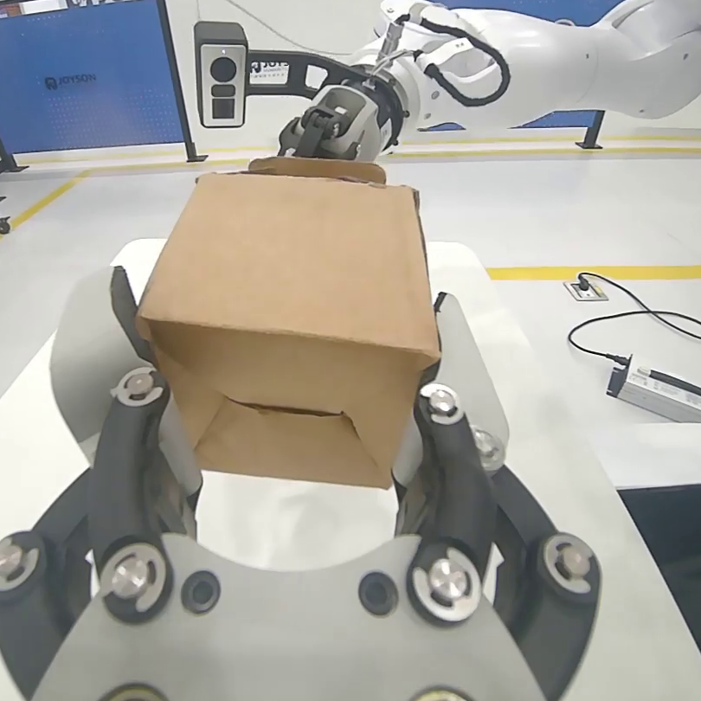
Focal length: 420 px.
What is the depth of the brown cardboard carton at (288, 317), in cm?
10.5
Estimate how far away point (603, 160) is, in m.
2.62
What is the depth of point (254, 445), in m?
0.13
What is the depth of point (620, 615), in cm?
26.3
